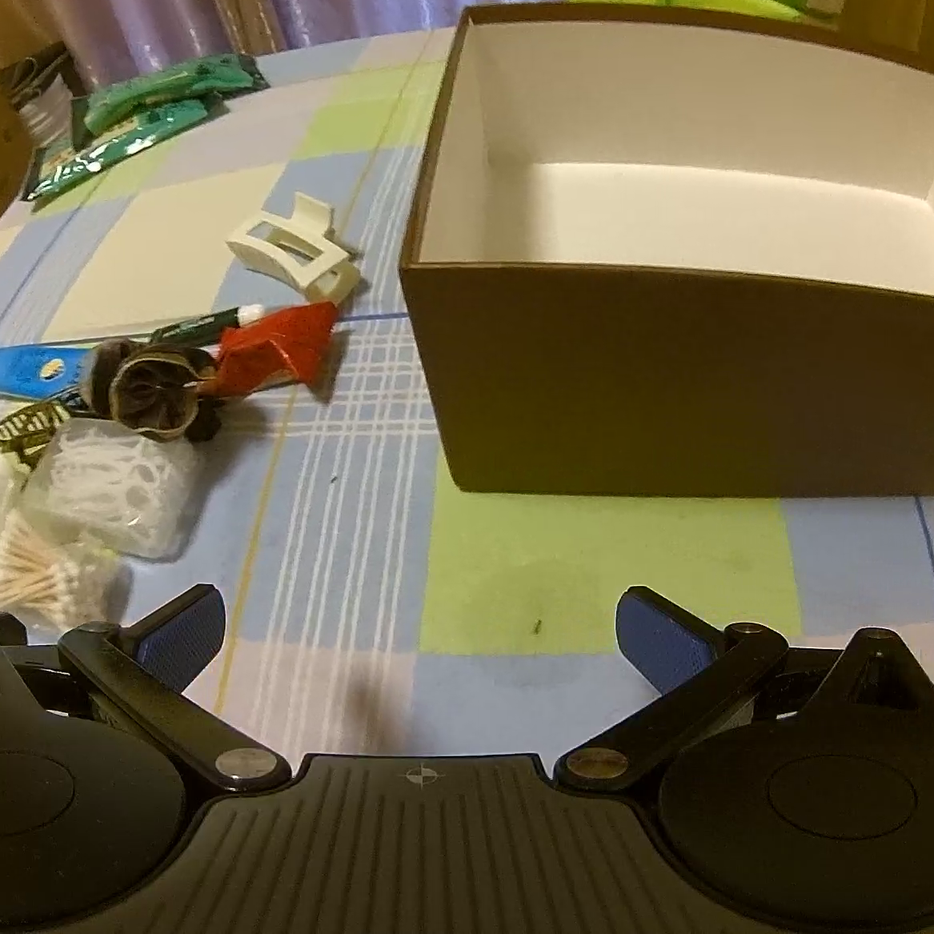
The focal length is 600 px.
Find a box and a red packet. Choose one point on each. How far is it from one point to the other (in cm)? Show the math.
Box: at (763, 260), depth ≈ 28.6 cm
Red packet: at (286, 346), depth ≈ 27.3 cm
Difference in the image plane ≈ 26.1 cm
Depth difference = 28.6 - 27.3 = 1.3 cm
Distance = √(difference in the image plane² + depth difference²) = √(26.1² + 1.3²) = 26.1 cm
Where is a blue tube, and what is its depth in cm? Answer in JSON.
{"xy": [20, 372], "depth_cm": 32.6}
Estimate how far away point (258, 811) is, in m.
0.05
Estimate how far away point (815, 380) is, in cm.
15.3
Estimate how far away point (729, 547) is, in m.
0.21
